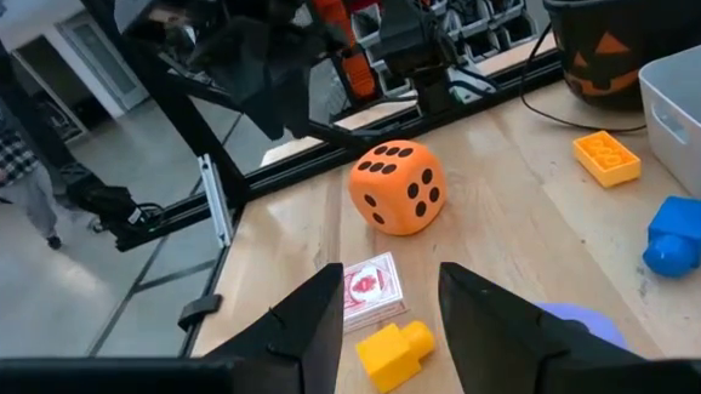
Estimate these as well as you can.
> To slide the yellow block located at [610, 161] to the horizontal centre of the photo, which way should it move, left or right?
left
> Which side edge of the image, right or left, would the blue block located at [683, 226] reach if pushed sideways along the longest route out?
left
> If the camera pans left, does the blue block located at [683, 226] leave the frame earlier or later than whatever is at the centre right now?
earlier
